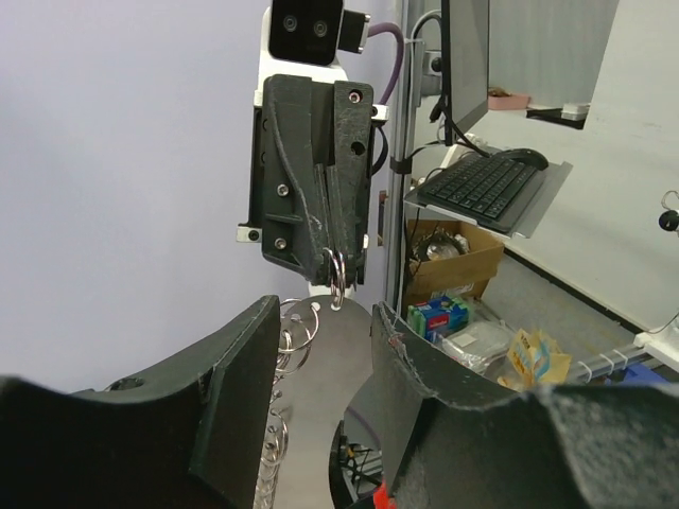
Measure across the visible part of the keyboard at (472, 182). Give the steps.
True size ≈ 15.0 cm
Edge pixels: (443, 171), (528, 204)
Size in the image = sqrt((528 - 443)^2 + (204 - 171)^2) = 91 px
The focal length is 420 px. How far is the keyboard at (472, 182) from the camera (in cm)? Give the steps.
Distance from the camera = focal length * true size / size in the image = 420 * 15.0 / 91 = 69.2 cm
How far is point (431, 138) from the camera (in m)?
0.761
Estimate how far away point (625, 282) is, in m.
2.280
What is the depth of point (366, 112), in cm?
23.0
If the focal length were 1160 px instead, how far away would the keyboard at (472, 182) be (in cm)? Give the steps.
Distance from the camera = focal length * true size / size in the image = 1160 * 15.0 / 91 = 191.2 cm
